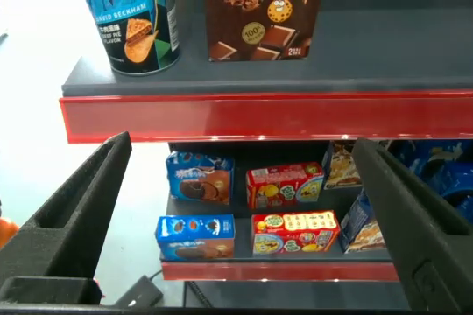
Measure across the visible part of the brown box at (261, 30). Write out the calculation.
True span ~ 8.9 cm
Opposite edges: (207, 30), (313, 30)
Span in pixels = 313 - 207 = 106 px
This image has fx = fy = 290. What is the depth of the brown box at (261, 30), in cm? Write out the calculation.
Distance = focal length * true span / span in pixels = 290 * 8.9 / 106 = 24.3 cm
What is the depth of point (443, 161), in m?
0.560
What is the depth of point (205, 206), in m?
0.636
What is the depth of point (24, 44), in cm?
201.3
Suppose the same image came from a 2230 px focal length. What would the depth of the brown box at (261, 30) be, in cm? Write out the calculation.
Distance = focal length * true span / span in pixels = 2230 * 8.9 / 106 = 187.2 cm
